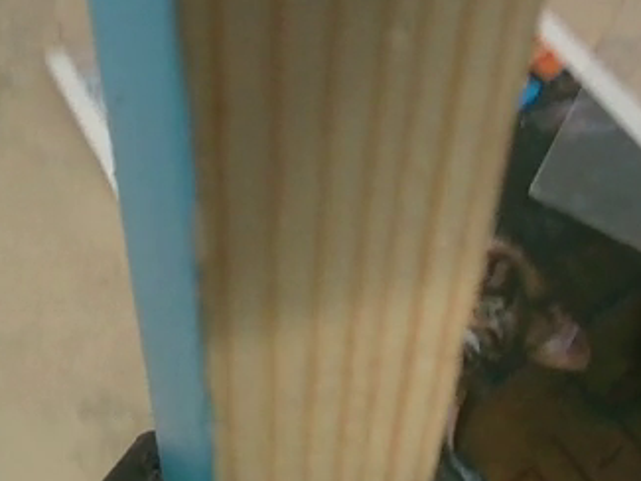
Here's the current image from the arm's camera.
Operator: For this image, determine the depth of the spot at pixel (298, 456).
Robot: 6.0 centimeters.
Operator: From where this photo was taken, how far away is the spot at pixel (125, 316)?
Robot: 42.5 centimeters.
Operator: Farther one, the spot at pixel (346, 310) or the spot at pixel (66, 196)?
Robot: The spot at pixel (66, 196).
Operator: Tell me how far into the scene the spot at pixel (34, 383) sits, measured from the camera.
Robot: 41.0 centimeters.
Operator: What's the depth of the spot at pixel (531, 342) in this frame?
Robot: 42.9 centimeters.
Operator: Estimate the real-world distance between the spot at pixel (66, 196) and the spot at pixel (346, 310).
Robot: 42.6 centimeters.
